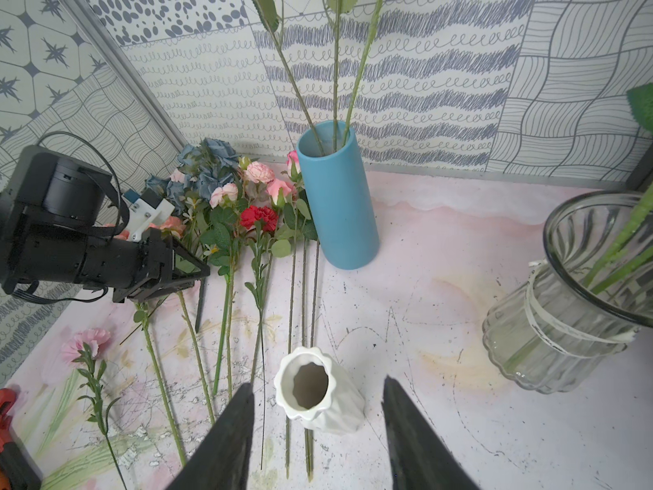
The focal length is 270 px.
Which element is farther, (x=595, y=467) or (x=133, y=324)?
(x=133, y=324)

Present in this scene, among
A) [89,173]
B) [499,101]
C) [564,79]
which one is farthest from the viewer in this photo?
[499,101]

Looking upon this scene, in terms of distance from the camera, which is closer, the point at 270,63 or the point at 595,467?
the point at 595,467

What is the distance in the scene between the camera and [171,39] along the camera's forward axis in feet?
1.788

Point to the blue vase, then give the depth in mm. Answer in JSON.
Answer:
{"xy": [338, 204], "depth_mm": 348}

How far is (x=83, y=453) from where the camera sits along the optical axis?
405 mm

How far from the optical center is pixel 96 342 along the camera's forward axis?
0.465 meters

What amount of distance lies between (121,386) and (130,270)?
25.2cm

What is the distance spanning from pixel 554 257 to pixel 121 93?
2.891 feet

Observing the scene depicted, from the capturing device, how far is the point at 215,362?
1.427 feet

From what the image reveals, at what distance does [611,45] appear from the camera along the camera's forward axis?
1.119 feet

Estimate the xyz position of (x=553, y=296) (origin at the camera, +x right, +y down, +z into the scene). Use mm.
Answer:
(184, 39, 231)

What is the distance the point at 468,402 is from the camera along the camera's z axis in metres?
0.341

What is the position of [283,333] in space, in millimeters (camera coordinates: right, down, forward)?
(-70, 131, 437)

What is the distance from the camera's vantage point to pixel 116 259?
12.30 inches

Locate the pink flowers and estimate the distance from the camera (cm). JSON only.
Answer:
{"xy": [263, 179], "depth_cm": 54.1}

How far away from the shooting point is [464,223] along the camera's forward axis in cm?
46.7

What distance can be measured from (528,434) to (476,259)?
20.9 centimetres

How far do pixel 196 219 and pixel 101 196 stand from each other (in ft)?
0.960
